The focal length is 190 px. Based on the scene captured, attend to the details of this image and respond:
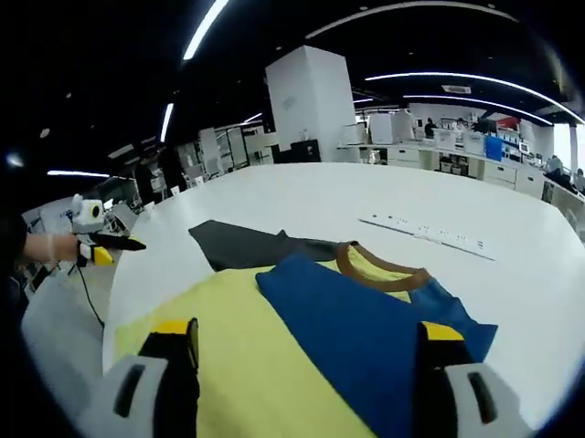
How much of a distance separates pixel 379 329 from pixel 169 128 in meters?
5.983

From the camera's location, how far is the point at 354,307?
0.195 meters

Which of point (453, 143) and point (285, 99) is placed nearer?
point (453, 143)

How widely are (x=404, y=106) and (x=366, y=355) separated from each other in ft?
22.540

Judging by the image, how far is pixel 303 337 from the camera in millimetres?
173

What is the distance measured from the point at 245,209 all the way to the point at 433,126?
6218mm

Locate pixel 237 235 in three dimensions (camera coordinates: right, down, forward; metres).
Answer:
(-0.149, 0.010, 0.416)

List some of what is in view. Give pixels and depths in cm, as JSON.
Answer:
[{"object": "blue panel", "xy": [366, 323], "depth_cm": 17.2}, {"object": "white power strip", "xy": [422, 234], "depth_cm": 29.8}, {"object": "brown ribbed collar", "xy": [379, 269], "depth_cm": 24.1}]

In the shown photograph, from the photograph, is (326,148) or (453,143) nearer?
(453,143)

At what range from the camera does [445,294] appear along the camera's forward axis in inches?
6.81

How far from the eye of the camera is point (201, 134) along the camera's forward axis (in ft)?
14.957

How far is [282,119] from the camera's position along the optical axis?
2.670 meters

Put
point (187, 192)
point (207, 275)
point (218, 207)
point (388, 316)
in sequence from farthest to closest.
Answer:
point (187, 192) > point (218, 207) > point (207, 275) > point (388, 316)

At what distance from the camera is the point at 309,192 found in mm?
612

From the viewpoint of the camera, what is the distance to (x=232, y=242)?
389 millimetres

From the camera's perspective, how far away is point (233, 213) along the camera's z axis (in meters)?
0.565

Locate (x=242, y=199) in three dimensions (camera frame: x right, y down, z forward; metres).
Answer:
(-0.226, -0.119, 0.684)

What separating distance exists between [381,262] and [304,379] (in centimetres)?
18.5
